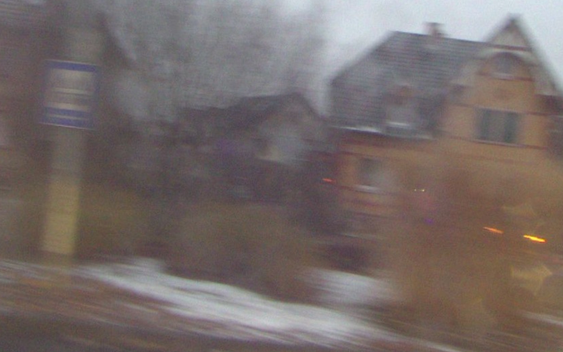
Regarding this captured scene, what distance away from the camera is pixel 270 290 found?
7574 millimetres

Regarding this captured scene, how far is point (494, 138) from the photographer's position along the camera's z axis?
30.1 meters

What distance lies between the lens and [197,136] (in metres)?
13.9

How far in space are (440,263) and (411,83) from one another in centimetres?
2373

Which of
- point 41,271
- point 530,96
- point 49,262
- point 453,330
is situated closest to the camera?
point 453,330

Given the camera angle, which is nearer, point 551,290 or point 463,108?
point 551,290

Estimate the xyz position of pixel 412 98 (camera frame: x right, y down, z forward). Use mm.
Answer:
(6011, -3385, 30253)

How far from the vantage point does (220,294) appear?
7473mm

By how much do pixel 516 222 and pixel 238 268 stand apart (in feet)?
12.5

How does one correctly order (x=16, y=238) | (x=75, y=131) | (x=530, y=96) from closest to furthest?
(x=75, y=131)
(x=16, y=238)
(x=530, y=96)

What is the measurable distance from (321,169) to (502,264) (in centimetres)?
706

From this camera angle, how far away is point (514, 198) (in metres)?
7.32

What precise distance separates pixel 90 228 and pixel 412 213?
439cm

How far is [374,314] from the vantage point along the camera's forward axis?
7.39m

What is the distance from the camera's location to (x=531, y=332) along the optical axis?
7.50 meters

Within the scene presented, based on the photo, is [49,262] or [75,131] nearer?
[75,131]

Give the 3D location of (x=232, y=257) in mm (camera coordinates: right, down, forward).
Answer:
(-659, 1059, 9043)

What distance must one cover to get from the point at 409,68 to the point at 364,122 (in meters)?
4.99

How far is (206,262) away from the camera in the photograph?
9.17m

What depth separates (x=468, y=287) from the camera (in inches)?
275

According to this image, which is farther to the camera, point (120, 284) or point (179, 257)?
point (179, 257)

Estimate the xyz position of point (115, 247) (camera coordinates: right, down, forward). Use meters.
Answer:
(-2.45, 1.02, 9.93)

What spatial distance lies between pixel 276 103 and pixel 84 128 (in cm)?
716
